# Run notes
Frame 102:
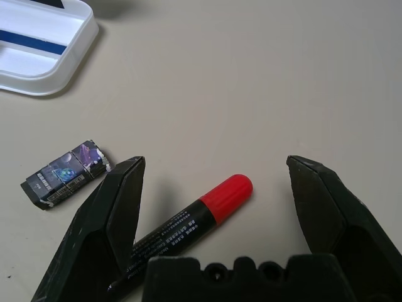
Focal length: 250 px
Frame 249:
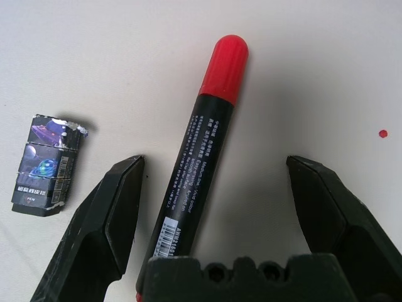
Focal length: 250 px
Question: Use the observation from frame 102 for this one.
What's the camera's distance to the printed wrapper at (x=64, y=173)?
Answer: About 134 millimetres.

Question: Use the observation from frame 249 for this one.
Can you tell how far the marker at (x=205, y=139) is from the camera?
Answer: About 107 millimetres.

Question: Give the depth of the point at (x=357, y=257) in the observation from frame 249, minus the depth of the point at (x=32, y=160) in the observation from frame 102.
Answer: -74 millimetres.

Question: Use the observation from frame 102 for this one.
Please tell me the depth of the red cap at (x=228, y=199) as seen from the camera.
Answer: About 139 millimetres.

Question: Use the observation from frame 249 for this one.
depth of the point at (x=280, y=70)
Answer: About 126 millimetres.

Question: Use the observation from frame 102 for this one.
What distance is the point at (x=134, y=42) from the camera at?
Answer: About 204 millimetres.

